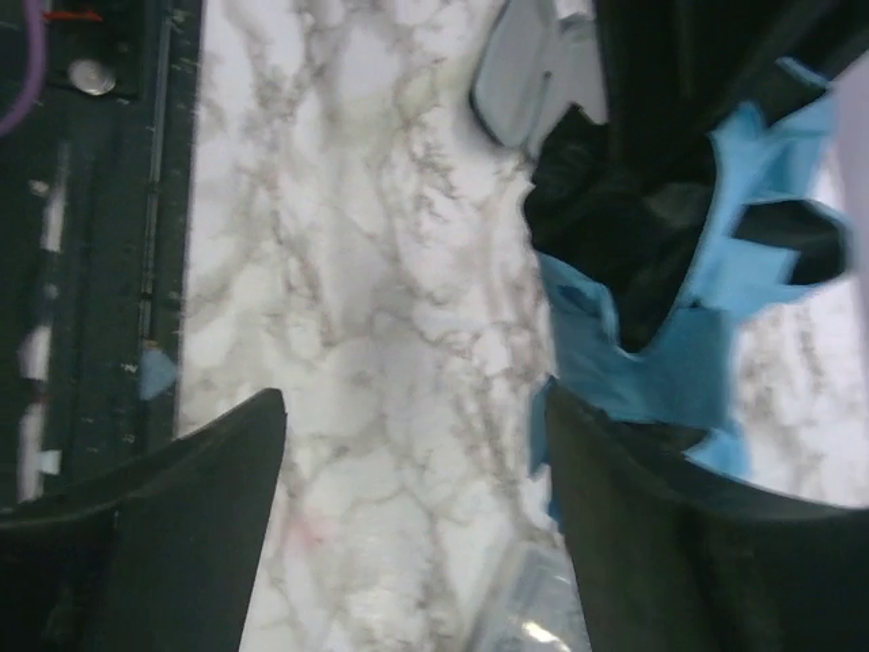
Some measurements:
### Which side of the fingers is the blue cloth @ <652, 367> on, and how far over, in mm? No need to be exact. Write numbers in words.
right sixty-seven millimetres

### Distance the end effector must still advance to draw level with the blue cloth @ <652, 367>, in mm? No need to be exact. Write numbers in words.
seven millimetres

